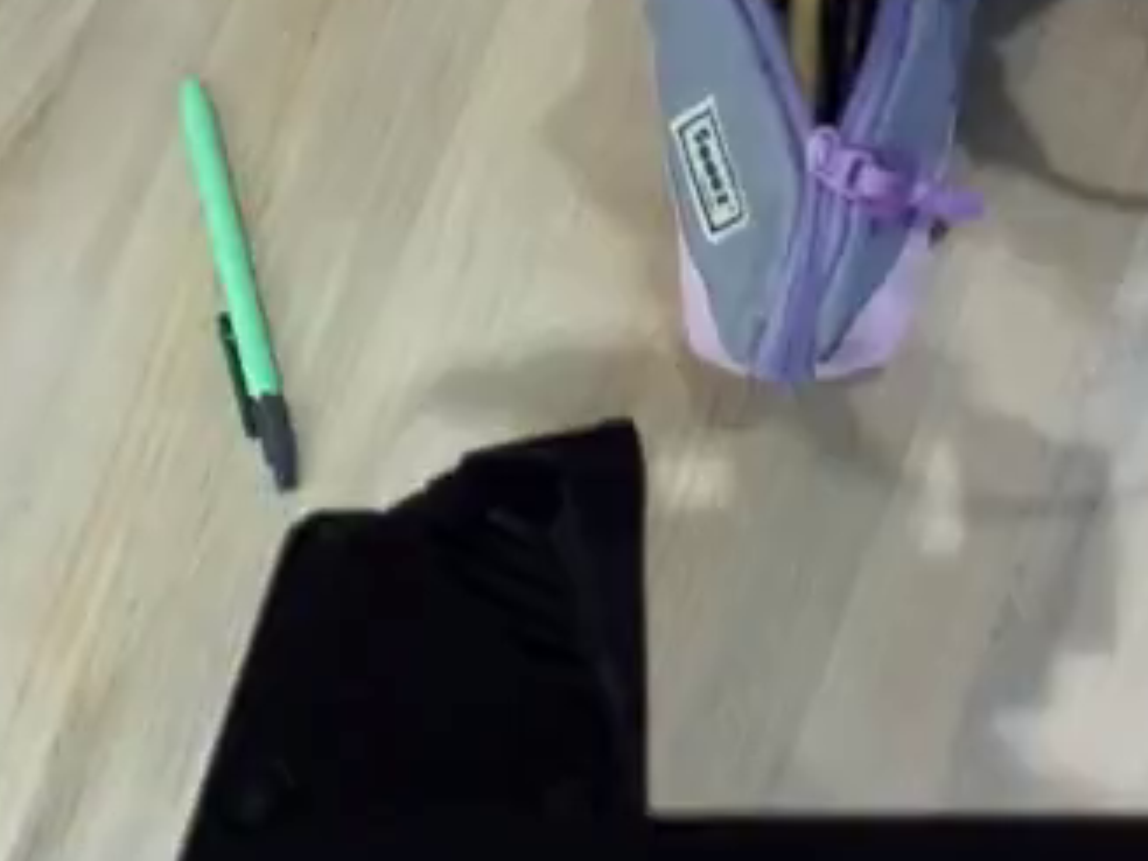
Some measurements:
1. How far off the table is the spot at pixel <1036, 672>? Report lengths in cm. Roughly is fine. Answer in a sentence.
Measured up from the table, the spot at pixel <1036, 672> is at 0 cm.
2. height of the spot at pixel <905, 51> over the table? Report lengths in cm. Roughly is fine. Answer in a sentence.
Relative to the table, the height of the spot at pixel <905, 51> is 9 cm.
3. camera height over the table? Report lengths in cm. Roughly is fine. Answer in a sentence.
The camera is 43 cm above the table.
